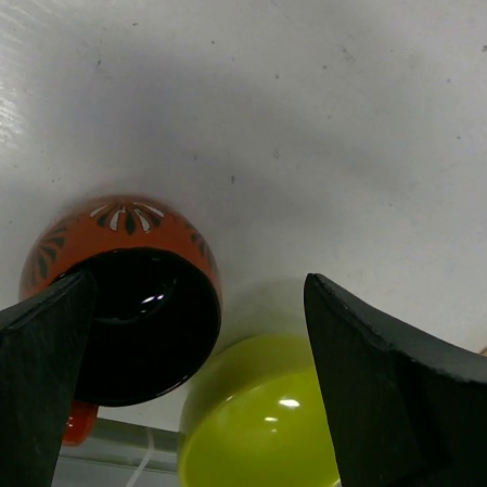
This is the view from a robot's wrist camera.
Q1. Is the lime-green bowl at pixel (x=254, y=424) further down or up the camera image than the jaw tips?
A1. down

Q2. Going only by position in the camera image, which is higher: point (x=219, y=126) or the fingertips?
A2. point (x=219, y=126)

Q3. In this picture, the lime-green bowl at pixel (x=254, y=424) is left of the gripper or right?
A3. right

